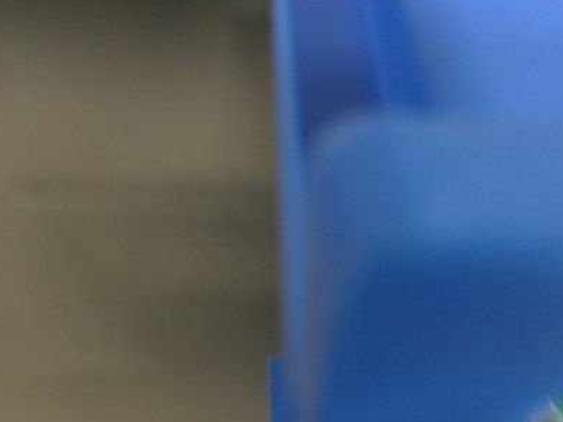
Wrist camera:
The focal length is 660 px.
The spot at pixel <188, 263> has a depth from the camera of 308 millimetres.
Between the spot at pixel <73, 26> and the spot at pixel <261, 301>, the object deeper in the scene is the spot at pixel <261, 301>.
The Euclidean distance from the spot at pixel <188, 263> to the spot at pixel <245, 34> measures 106 millimetres.
The distance separating the spot at pixel <73, 26> and the spot at pixel <245, 14> is roughly 69 millimetres.
From the lens, the spot at pixel <77, 71> is about 271 millimetres away.
The camera sees the spot at pixel <245, 14> at a depth of 271 millimetres.
The distance between the camera and the spot at pixel <203, 151> comes out to 289 millimetres.
Along the camera's viewing axis, the spot at pixel <245, 34> is 274 millimetres out.
